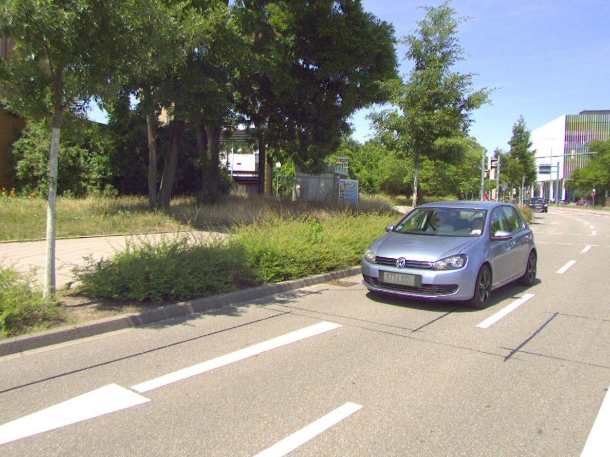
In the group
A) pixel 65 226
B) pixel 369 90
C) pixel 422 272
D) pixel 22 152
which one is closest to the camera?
pixel 422 272

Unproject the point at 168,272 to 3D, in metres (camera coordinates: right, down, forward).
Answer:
(-1.88, 0.59, 6.89)

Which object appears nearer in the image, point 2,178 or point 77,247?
point 77,247

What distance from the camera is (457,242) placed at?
7.65 metres

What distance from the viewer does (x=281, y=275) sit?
867 centimetres

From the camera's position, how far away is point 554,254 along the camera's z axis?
1453 centimetres

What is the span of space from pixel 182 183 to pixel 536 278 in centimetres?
2326

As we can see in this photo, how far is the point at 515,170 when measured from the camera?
3151 centimetres

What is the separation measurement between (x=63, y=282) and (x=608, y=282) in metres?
9.41

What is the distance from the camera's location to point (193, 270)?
23.5 feet

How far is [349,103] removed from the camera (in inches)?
735

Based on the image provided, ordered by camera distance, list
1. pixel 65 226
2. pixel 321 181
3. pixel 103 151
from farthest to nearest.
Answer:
pixel 321 181 → pixel 103 151 → pixel 65 226

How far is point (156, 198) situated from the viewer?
18.8 m

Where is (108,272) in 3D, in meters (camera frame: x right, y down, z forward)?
(-2.69, 0.59, 6.75)

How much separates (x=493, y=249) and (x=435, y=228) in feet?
5.93

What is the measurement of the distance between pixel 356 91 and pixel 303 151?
3922mm

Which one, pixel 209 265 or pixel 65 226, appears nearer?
pixel 209 265

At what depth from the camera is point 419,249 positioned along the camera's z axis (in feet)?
24.6

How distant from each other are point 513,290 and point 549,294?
1.60 ft

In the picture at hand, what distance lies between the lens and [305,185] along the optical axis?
32228 mm

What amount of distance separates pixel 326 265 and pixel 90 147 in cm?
2199

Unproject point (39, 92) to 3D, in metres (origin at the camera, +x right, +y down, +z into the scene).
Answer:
(-3.30, -1.63, 5.91)

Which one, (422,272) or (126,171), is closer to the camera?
(422,272)
